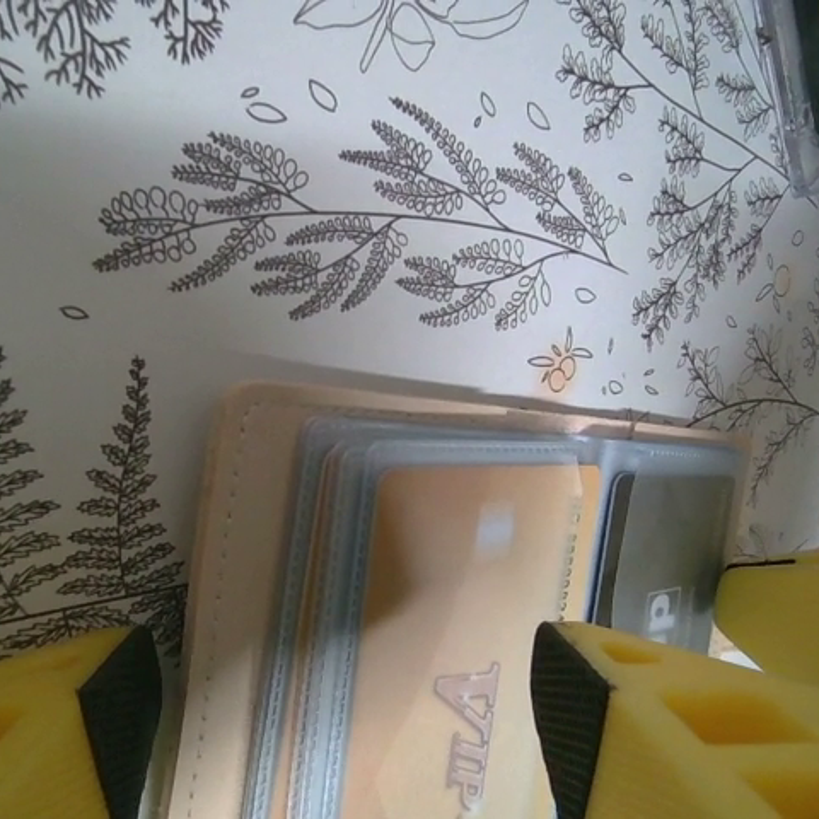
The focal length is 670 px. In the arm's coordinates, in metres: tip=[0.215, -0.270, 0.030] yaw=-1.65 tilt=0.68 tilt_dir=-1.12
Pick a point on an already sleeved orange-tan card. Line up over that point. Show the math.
Already sleeved orange-tan card: at (480, 555)
Going straight down, the gripper lands at: (311, 631)
Offset right in the image ≈ 0.034 m
Offset up in the image ≈ 0.006 m
Image right, in the arm's axes = (cos(yaw), sin(yaw)) = (cos(-1.65), sin(-1.65)) = (-0.079, -0.997)
Image up, in the arm's axes = (-sin(yaw), cos(yaw)) = (0.997, -0.079)
Move = offset right · image right + offset up · image up = 0.034 · (-0.079, -0.997) + 0.006 · (0.997, -0.079) = (0.003, -0.034) m
New position = tip + move = (0.215, -0.270) + (0.003, -0.034) = (0.218, -0.304) m
Distance to move = √(0.003² + (-0.034)²) = 0.034 m
Already lined up (within 0.02 m)? 0.034 ≥ 0.02, so no
